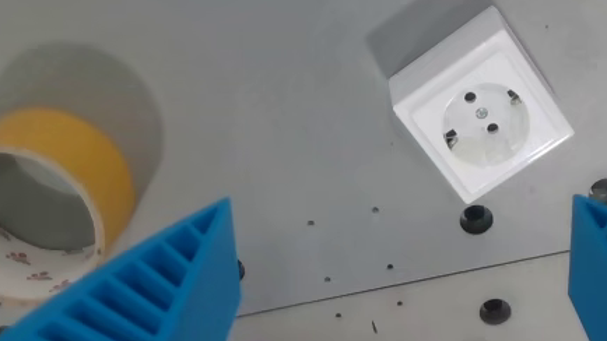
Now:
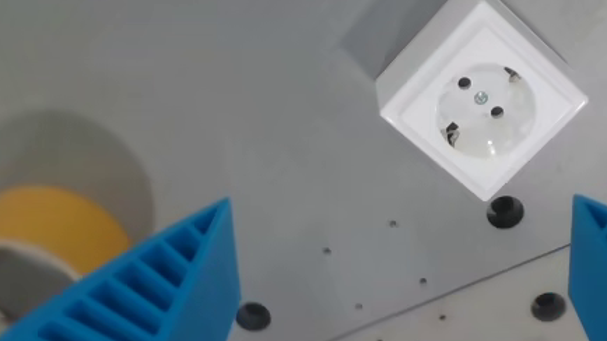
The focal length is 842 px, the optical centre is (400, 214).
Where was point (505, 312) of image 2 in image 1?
[456, 309]
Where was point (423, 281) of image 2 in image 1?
[390, 267]
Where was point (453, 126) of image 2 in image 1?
[453, 133]
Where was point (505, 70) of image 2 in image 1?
[508, 93]
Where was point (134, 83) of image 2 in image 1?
[171, 35]
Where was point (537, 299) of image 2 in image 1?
[486, 303]
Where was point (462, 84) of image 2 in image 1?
[468, 98]
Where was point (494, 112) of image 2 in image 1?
[490, 128]
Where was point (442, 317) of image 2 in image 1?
[399, 304]
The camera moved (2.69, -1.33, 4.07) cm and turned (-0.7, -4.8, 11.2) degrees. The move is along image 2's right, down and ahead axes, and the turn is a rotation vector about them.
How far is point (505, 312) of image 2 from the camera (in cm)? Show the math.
Same point in image 1: (456, 309)
Lens distortion: small
Corrected for the turn = (456, 309) rotated by (0.7, 4.8, -11.2) degrees = (543, 280)
Parallax in x = 543 - 505 = 38 px
Pixels from centre = 543 - 400 = 143 px
Depth = (focal length * move right - pixels from centre * move ahead) / parallax = (842 * 2.69 - 143 * 4.07) / 38 = (2264.98 - 582.01) / 38 = 1682.97 / 38 = 44.3 cm
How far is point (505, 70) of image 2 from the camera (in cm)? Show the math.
Same point in image 1: (508, 93)
Lens distortion: small
Corrected for the turn = (508, 93) rotated by (0.7, 4.8, -11.2) degrees = (553, 55)
Parallax in x = 553 - 505 = 48 px
Pixels from centre = 553 - 400 = 153 px
Depth = (focal length * move right - pixels from centre * move ahead) / parallax = (842 * 2.69 - 153 * 4.07) / 48 = (2264.98 - 622.71) / 48 = 1642.27 / 48 = 34.2 cm
